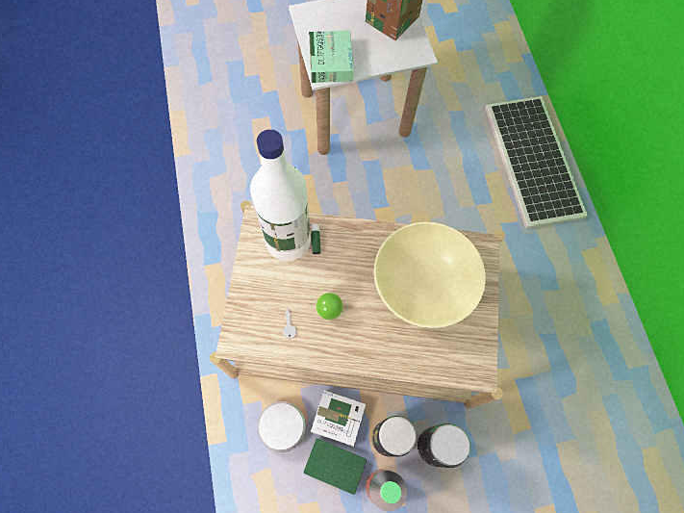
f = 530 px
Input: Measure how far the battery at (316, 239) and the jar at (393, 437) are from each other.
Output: 337 millimeters
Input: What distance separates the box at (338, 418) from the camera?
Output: 936 millimeters
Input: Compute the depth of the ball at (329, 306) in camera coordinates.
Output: 814 millimeters
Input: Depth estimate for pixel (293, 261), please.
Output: 883 millimeters
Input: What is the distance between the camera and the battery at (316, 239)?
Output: 882 millimeters
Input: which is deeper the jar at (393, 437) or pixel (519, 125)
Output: pixel (519, 125)
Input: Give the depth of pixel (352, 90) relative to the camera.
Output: 1215 millimeters
